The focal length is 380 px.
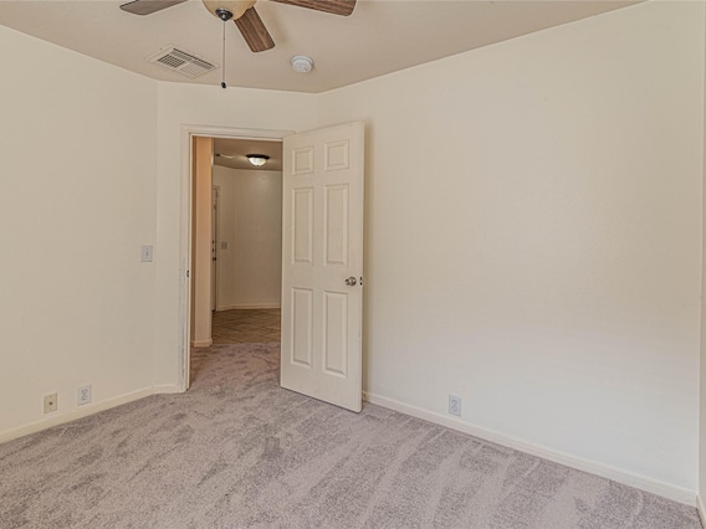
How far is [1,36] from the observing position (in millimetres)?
2085

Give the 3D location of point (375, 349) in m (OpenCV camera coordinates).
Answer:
(0.17, 0.64, 2.86)

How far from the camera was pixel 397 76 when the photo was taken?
271 centimetres

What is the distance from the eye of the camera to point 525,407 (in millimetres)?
2243

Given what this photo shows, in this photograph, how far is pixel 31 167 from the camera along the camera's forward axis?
222 centimetres

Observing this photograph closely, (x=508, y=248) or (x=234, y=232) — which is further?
(x=234, y=232)

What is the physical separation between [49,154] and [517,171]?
2847mm

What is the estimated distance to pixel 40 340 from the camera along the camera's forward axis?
2.30 meters

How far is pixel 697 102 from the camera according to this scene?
1.81 metres

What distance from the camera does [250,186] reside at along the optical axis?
22.3 feet

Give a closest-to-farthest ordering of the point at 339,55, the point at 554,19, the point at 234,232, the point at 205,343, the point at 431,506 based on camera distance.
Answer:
the point at 431,506 < the point at 554,19 < the point at 339,55 < the point at 205,343 < the point at 234,232

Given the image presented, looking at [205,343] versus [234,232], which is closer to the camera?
[205,343]

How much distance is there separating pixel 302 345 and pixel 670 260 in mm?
2311

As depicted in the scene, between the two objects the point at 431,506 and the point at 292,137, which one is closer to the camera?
the point at 431,506

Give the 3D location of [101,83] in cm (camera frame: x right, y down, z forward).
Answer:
(-173, -124, 255)

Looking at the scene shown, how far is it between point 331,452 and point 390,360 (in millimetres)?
835

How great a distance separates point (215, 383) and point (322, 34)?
106 inches

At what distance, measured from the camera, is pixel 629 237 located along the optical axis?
195 centimetres

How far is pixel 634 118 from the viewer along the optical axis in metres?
1.94

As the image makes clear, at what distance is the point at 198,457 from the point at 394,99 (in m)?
2.59

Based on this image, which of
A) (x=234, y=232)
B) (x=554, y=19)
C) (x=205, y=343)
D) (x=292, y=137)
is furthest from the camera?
(x=234, y=232)

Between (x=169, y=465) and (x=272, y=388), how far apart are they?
118cm

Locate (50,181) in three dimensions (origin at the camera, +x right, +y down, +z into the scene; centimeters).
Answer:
(-190, -52, 231)
